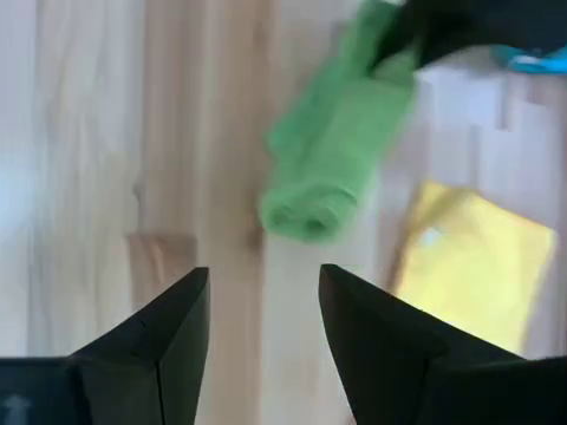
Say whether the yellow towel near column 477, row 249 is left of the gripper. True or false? false
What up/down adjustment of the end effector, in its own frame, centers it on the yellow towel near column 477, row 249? down 69 millimetres
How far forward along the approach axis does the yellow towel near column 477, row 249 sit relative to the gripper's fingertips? roughly 172 millimetres
